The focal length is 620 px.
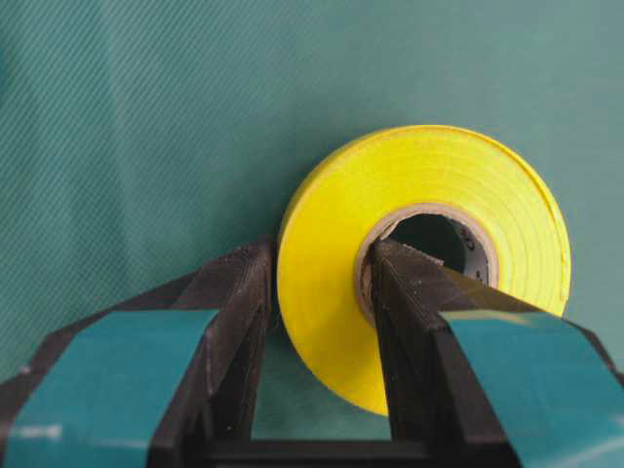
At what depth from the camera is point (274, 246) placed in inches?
6.58

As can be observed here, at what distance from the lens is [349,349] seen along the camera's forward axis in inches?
5.84

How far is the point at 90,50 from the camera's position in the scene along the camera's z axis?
0.16 metres

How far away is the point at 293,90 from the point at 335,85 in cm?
1.2

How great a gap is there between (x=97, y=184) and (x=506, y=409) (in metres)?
0.12

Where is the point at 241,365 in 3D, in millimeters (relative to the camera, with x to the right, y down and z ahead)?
(-13, 28, 128)

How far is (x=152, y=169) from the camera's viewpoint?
0.17 meters

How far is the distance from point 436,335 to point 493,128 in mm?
100

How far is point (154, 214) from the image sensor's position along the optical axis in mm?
167

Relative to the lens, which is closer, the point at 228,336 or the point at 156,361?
the point at 156,361

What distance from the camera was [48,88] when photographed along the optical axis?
6.28 inches

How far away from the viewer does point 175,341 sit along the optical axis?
0.10 metres

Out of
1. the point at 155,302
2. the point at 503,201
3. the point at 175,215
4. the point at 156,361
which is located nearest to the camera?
the point at 156,361

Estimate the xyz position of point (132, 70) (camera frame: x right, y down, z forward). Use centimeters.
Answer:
(-4.5, -4.2, 16.2)

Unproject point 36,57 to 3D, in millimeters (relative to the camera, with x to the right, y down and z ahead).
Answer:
(-68, -44, 158)

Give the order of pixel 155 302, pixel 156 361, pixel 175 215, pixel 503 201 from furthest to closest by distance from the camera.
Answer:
pixel 175 215 → pixel 503 201 → pixel 155 302 → pixel 156 361

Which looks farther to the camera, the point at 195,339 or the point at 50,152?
the point at 50,152

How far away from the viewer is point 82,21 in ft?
0.52

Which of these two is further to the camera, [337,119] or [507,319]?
[337,119]

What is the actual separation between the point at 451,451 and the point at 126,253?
0.374ft

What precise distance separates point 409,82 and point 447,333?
0.323 ft

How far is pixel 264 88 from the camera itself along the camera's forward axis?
0.551ft
